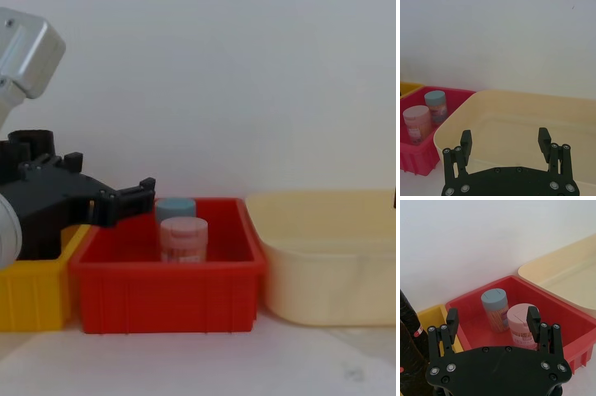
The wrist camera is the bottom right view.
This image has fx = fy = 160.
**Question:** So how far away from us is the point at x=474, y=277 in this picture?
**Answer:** 40 centimeters

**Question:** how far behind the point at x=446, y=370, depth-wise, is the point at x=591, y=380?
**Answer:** 14 centimeters

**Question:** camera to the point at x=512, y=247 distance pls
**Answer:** 40 centimeters

